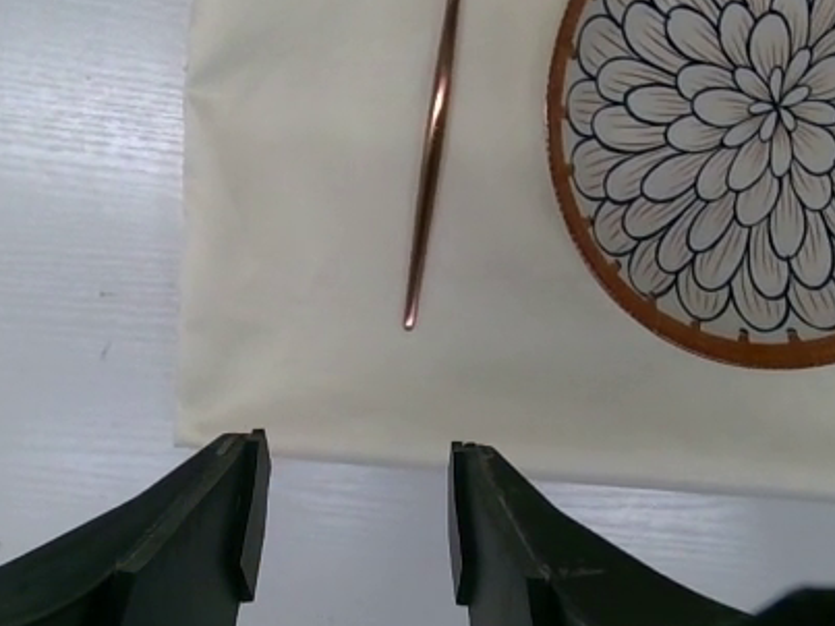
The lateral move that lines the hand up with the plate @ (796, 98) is 16.9 cm right.
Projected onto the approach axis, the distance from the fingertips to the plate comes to 20.8 cm.
